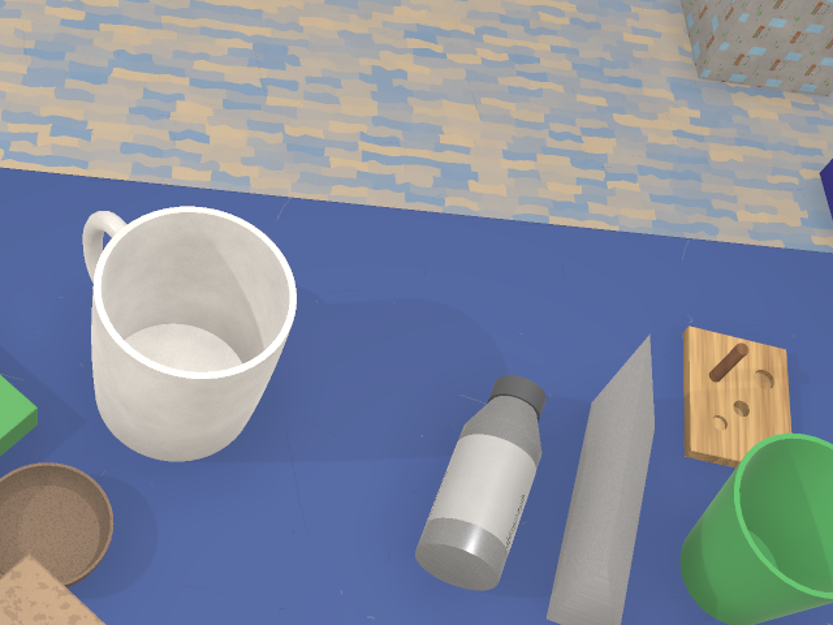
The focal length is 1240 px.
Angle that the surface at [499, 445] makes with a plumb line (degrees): 79
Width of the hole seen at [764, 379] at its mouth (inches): 0.5
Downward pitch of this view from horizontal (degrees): 56
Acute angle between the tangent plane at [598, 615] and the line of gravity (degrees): 0
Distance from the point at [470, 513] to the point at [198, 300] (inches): 7.2
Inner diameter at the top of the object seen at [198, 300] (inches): 3.4
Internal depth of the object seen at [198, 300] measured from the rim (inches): 4.0
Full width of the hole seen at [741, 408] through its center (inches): 0.4
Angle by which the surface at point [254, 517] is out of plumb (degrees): 90
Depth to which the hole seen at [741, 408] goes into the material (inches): 0.3
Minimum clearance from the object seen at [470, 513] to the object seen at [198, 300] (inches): 4.1
